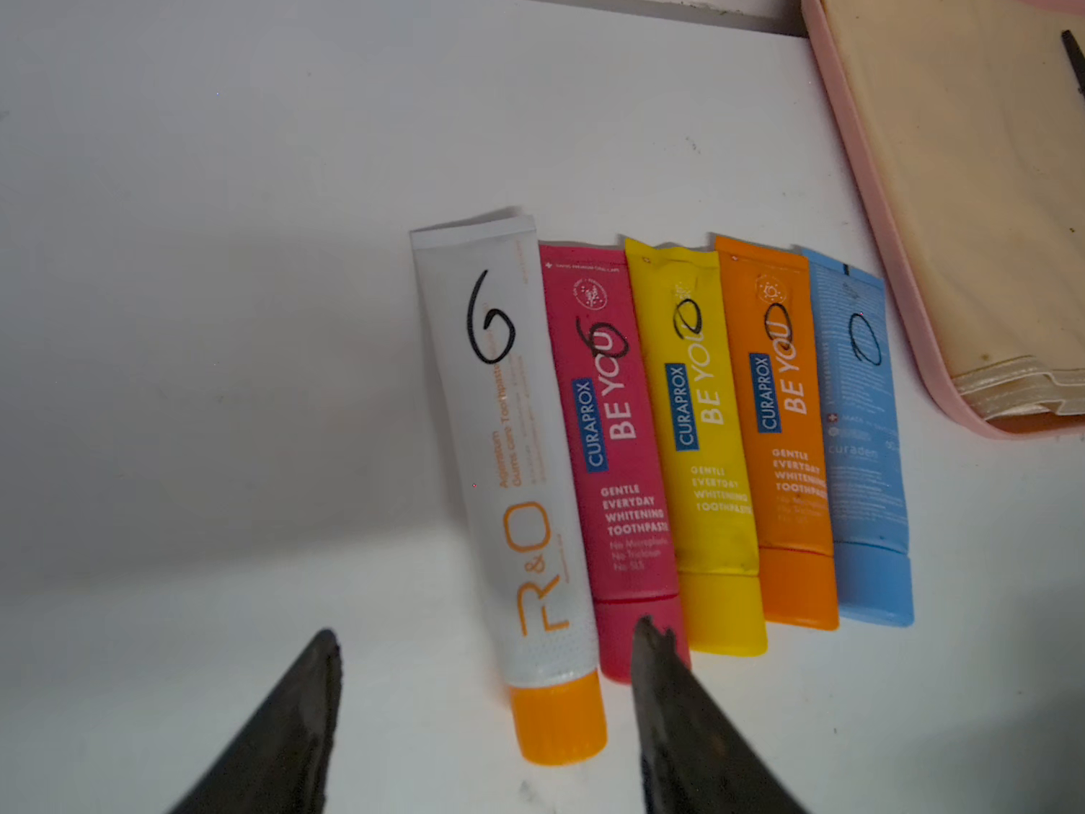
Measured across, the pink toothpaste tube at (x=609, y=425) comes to 30 millimetres.
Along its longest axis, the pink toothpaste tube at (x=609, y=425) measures 133 millimetres.
